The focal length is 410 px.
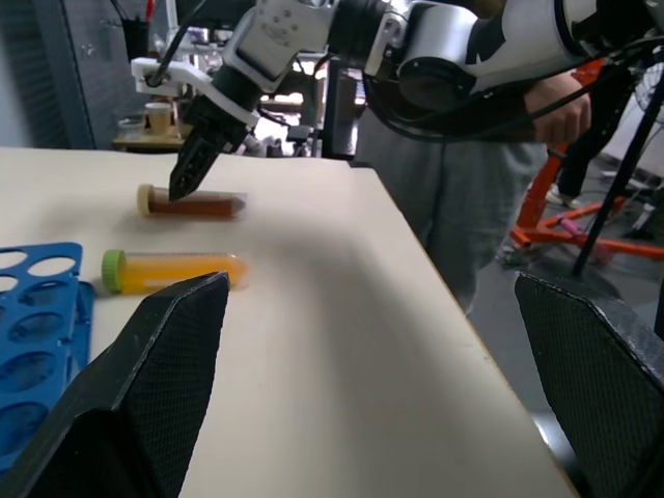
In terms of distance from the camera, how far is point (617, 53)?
0.271 meters

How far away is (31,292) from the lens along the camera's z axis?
0.262 m

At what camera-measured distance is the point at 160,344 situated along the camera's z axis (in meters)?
0.066

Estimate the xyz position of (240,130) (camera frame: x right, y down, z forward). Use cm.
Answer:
(-9.1, -12.3, 40.5)

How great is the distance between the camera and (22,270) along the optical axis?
0.273m

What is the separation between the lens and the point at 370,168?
76.8 centimetres

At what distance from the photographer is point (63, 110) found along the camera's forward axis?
913mm

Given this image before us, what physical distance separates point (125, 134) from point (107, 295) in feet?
2.957

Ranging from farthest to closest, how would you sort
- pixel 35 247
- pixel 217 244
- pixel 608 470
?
pixel 217 244 > pixel 35 247 > pixel 608 470

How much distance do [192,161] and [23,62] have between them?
0.834 m

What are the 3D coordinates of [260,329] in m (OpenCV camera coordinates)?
(-0.053, 0.057, 0.306)

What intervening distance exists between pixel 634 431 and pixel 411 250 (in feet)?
1.227

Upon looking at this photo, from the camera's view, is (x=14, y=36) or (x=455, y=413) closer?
(x=455, y=413)

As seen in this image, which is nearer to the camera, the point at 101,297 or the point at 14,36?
the point at 101,297

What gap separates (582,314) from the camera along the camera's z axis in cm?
7.4

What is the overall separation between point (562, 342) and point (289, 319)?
25.3 cm

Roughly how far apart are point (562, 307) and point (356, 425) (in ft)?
0.607

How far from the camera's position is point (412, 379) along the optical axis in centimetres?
27.4

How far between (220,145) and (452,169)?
0.593m

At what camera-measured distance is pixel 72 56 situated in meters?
0.866

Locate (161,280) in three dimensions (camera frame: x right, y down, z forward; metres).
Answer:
(-0.139, 0.023, 0.331)

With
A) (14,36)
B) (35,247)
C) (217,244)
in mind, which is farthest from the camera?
(14,36)

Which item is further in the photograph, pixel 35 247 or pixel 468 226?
pixel 468 226
